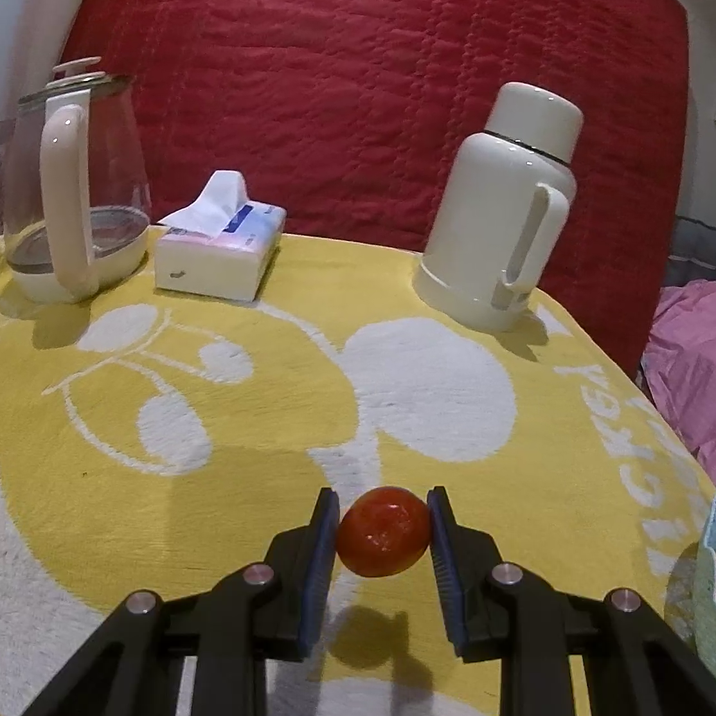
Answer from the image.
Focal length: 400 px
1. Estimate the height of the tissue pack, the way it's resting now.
I'd say 4.8 cm.
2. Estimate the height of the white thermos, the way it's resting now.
Its top is 22.3 cm up.
